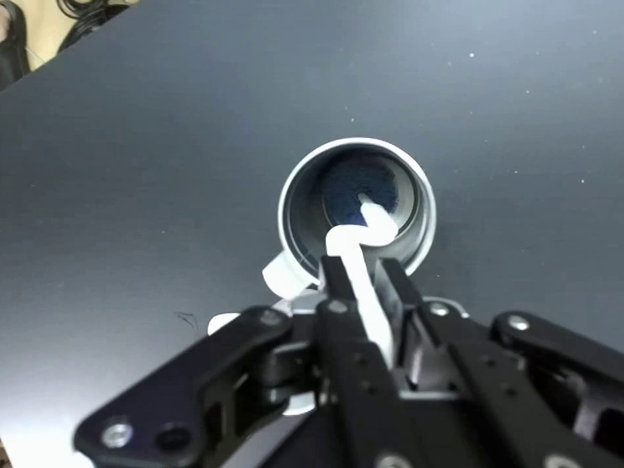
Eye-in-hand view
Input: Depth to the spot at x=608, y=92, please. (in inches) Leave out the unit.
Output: 17.5
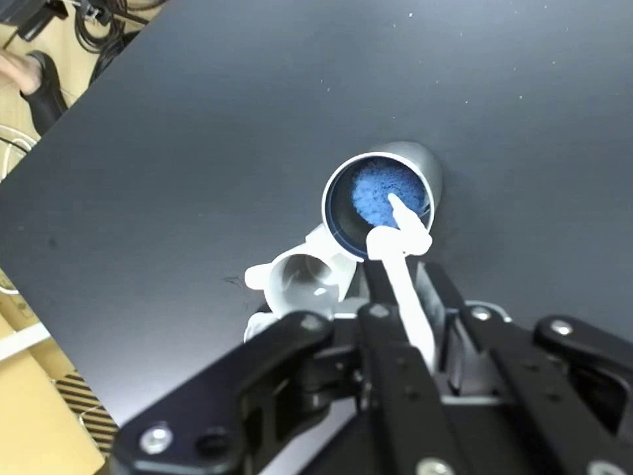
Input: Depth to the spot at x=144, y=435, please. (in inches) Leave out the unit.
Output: 3.3
